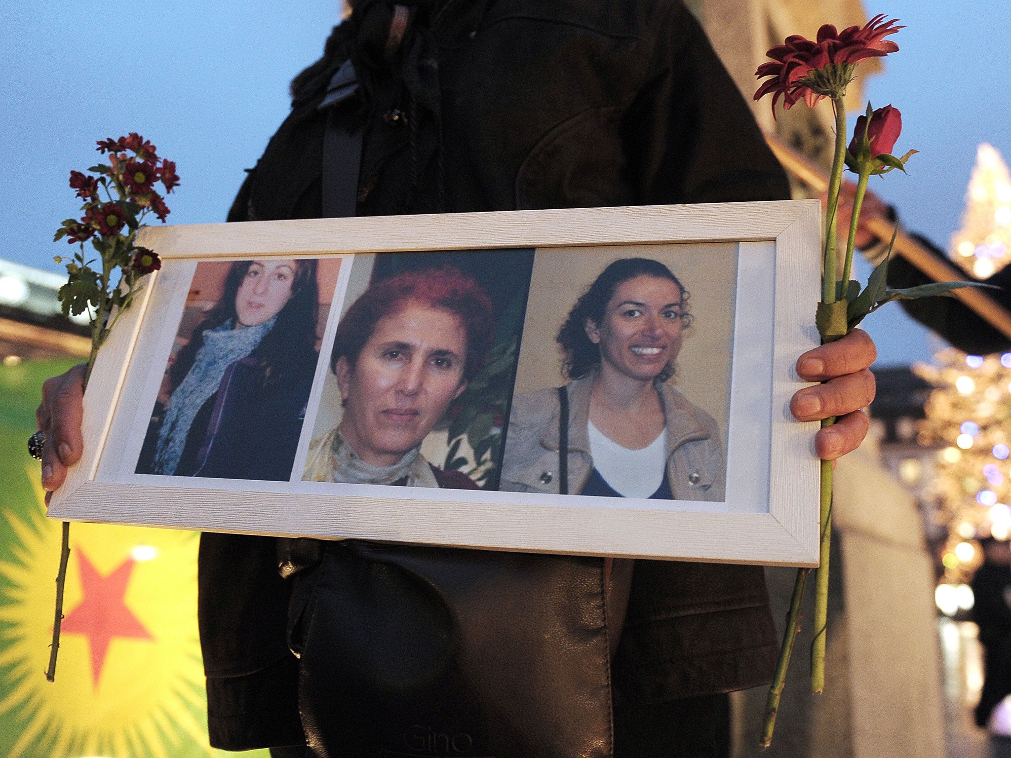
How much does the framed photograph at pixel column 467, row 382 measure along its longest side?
It measures roughly 47 cm.
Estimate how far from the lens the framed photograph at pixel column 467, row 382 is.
The depth is 83 cm.
